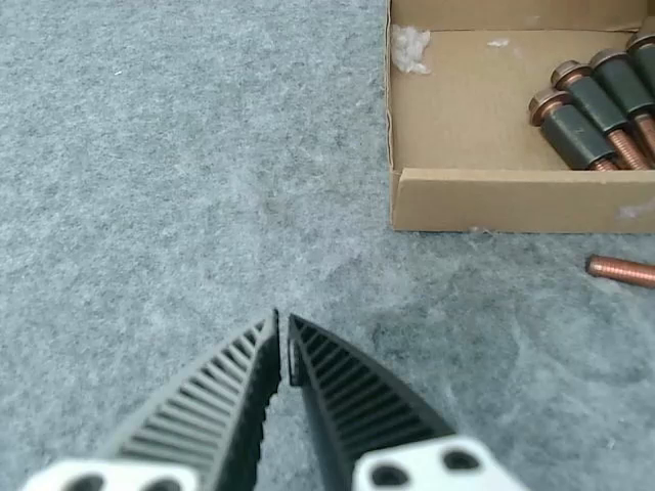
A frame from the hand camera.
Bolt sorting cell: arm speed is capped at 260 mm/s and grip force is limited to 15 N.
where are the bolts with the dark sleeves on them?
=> In the open box
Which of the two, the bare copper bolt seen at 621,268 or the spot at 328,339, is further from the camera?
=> bare copper bolt seen at 621,268
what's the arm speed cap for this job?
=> The arm speed is capped at 260 mm/s.
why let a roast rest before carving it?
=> Resting helps the meat hold on to its juices, so less runs out when you carve it.
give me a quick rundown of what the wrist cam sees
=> An open cardboard box sits at the upper right on a grey, felt-like surface, holding several copper-coloured bolts with dark sleeves and a bit of white fluff. A threaded copper-coloured piece lies outside the box at the right edge. Two dark ridged gripper fingers come in from the bottom, and the left side of the surface is mostly clear.
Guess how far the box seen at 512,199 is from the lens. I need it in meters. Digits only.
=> 0.189
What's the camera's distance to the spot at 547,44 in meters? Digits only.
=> 0.269
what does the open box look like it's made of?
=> Brown cardboard
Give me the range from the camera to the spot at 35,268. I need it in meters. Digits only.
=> 0.214
